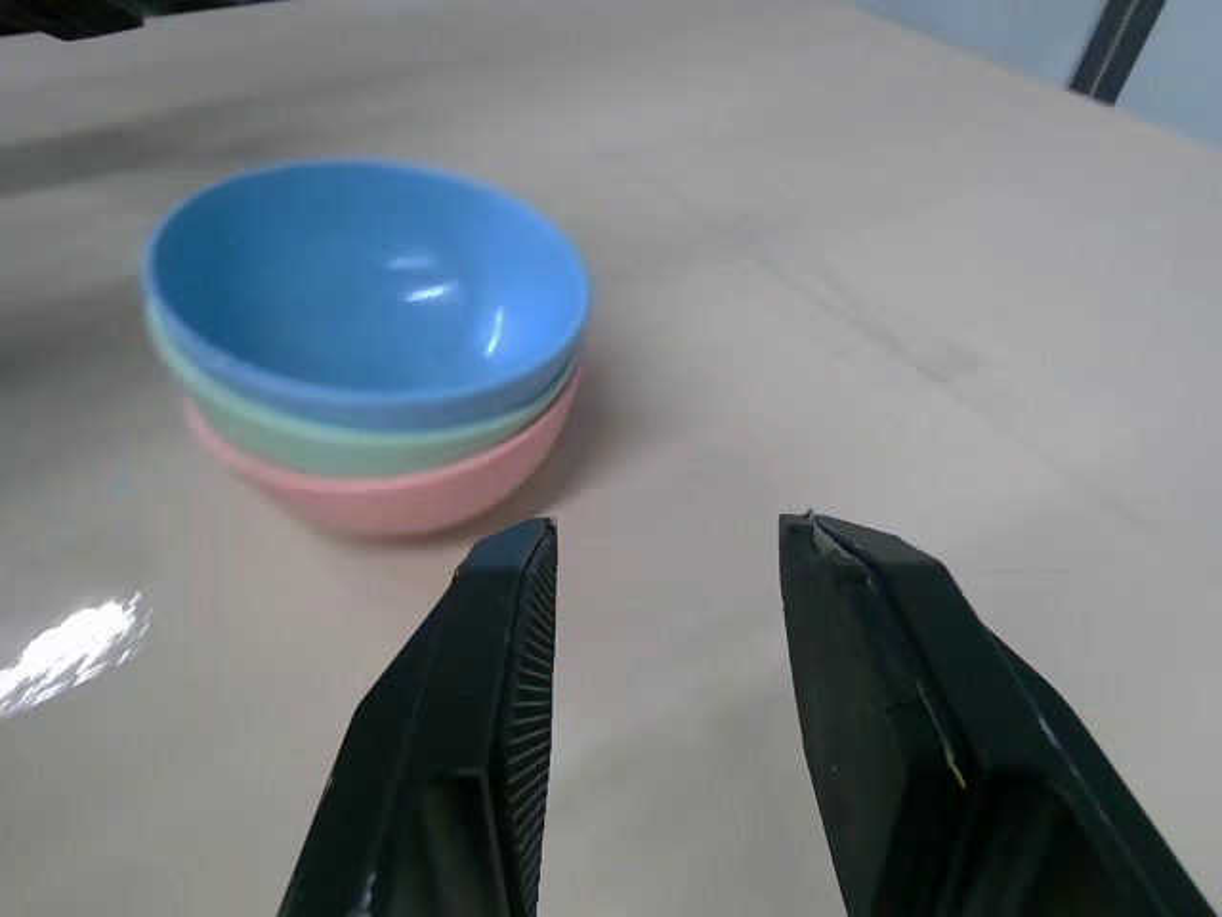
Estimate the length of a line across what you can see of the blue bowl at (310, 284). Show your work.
Real size ≈ 12.9 cm
Opposite edges: (145, 257), (581, 330)
Size in the image = √((581 - 145)² + (330 - 257)²) = 442 px
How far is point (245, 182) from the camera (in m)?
0.250
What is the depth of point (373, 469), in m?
0.206
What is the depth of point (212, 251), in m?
0.243
